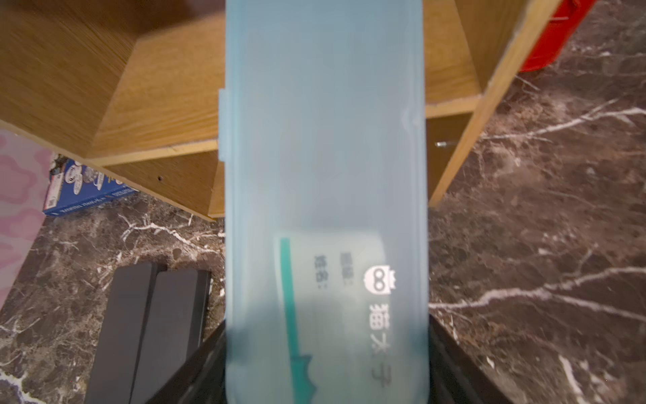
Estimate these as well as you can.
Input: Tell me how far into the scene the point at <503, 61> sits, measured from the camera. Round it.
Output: 4 inches
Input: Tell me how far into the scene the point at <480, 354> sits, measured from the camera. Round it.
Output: 9 inches
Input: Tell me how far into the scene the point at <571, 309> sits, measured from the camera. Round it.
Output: 9 inches
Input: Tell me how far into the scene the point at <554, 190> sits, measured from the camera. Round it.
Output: 10 inches
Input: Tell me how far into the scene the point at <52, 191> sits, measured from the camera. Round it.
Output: 17 inches
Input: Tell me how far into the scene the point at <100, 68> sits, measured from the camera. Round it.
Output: 8 inches
